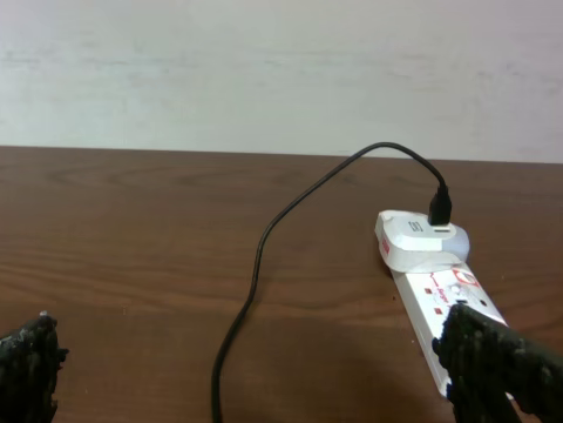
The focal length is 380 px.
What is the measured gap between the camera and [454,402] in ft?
0.311

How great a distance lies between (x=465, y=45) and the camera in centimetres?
52.2

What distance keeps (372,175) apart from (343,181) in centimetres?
4.9

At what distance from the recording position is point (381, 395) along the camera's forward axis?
0.267 meters

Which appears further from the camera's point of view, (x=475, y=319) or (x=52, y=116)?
(x=52, y=116)

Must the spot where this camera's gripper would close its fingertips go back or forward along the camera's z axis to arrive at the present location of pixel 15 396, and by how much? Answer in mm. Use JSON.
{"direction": "back", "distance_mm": 23}

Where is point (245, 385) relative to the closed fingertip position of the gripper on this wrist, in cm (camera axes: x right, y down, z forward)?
(-1.5, 8.7, 16.9)

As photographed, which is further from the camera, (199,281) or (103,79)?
(103,79)

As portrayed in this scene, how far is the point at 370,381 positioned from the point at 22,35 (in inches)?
24.40

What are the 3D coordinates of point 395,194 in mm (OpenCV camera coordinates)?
(144, -22, 505)

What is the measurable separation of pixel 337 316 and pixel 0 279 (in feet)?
1.028

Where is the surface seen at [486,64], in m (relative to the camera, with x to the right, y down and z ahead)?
(0.270, -0.196, 0.533)

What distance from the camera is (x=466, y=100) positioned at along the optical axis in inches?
21.89

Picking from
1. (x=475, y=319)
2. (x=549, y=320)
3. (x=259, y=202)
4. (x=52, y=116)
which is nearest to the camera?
(x=475, y=319)

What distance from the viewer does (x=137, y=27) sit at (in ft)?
1.657

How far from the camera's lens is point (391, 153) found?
60.0cm

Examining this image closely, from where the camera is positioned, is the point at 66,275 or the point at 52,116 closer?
the point at 66,275

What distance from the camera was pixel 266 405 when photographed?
0.252 meters

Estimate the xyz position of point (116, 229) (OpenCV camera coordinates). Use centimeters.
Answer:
(-18.6, 2.1, 41.1)

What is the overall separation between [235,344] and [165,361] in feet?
0.174

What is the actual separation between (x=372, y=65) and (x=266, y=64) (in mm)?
144

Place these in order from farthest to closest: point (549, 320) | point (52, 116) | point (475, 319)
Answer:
point (52, 116) > point (549, 320) > point (475, 319)

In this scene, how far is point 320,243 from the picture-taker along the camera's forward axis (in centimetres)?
40.9

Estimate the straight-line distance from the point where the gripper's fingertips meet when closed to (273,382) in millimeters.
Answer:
194

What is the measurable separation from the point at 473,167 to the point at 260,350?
0.451 metres

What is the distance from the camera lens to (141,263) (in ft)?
1.197

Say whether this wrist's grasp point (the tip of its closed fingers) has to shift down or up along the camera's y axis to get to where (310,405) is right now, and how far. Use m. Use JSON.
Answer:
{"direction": "down", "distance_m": 0.094}
